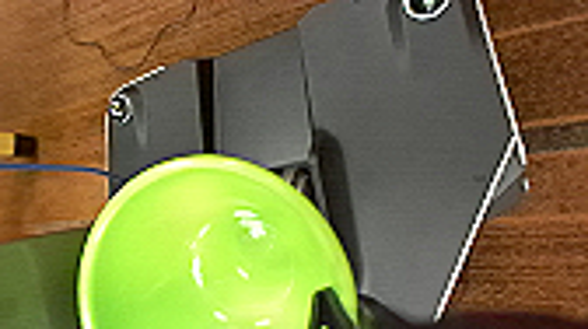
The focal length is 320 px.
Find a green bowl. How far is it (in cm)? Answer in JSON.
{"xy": [218, 250], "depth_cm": 15.5}
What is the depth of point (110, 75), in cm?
91.1
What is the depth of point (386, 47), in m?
0.413
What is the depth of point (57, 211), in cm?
98.5
